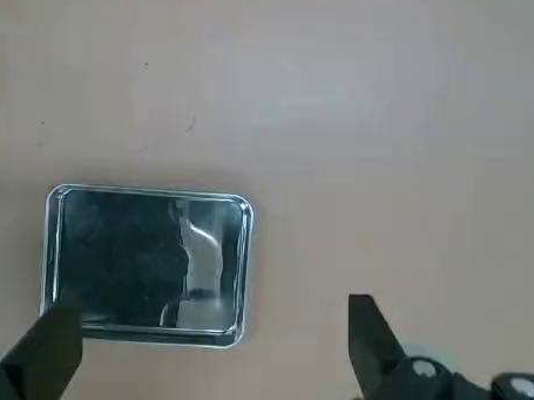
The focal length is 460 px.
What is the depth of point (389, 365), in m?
0.10
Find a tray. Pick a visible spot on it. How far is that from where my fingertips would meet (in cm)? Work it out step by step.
Where the fingertips would meet: at (218, 298), depth ~ 15.6 cm
Tray: at (147, 260), depth ~ 59.3 cm
Ahead = object depth - fingertip depth = 59.3 - 15.6 = 43.7 cm
Right of the fingertips ~ -11.7 cm
Down from the fingertips ~ 10.5 cm
Total distance = sqrt(ahead**2 + right**2 + down**2) = sqrt(43.7**2 + (-11.7)**2 + 10.5**2) = 46.4 cm
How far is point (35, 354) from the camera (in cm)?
11.0
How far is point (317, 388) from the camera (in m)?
0.62
